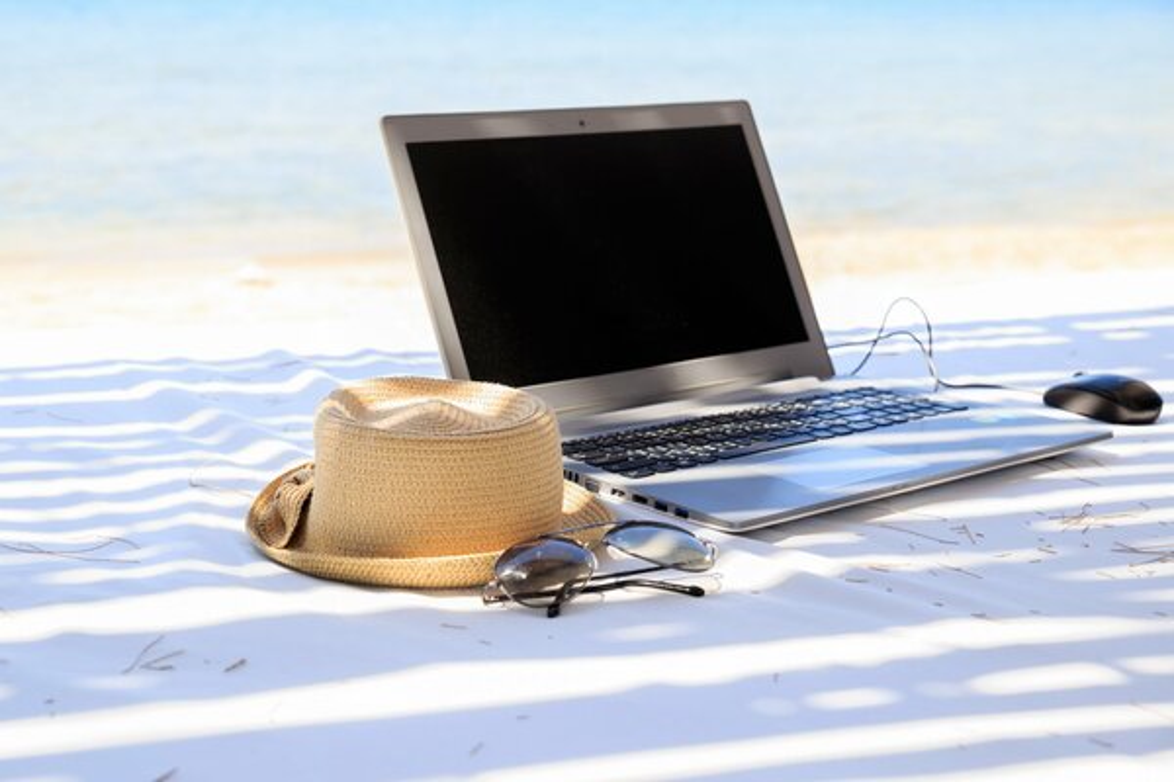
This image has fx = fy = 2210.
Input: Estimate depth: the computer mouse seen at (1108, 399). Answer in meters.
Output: 1.658 m
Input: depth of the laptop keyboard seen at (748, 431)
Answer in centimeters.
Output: 152.9 cm
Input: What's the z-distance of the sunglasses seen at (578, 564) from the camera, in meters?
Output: 1.266 m
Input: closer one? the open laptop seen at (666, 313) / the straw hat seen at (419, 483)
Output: The straw hat
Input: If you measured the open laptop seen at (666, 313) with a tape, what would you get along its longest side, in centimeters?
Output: 47.4 cm
